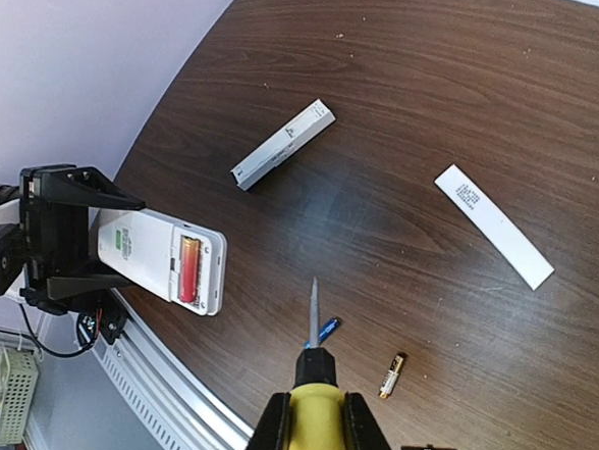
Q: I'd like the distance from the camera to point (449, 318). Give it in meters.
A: 0.296 m
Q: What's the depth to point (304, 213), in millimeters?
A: 406 mm
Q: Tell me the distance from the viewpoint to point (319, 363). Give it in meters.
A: 0.102 m
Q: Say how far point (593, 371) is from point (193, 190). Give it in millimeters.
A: 554 mm
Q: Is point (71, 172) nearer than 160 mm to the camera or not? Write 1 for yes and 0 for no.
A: 0
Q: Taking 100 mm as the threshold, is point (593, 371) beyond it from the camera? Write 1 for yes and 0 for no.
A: 1
